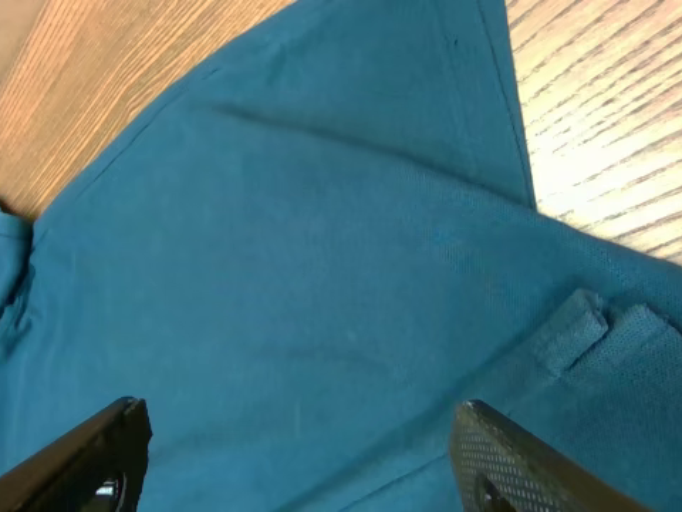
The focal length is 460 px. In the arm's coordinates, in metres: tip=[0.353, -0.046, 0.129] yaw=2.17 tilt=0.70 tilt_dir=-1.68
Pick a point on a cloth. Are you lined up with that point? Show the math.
Cloth: pixel (294, 272)
Spot straight below the gripper: (461, 331)
Gap right in the picture: about -0.093 m
Gap up in the picture: about 0.025 m
Picture right, in the arm's axes = (cos(yaw), sin(yaw)) = (cos(2.17), sin(2.17)) = (-0.564, 0.826)
Picture up, in the arm's axes = (-sin(yaw), cos(yaw)) = (-0.826, -0.564)
Move = gap right * picture right + gap up * picture up = -0.093 * (-0.564, 0.826) + 0.025 * (-0.826, -0.564) = (0.032, -0.091) m
Target = tip + move = (0.353, -0.046) + (0.032, -0.091) = (0.385, -0.137) m
Length of the move = sqrt(0.032^2 + (-0.091)^2) = 0.096 m
Lined up (within 0.02 m)? 0.096 >= 0.02, so no
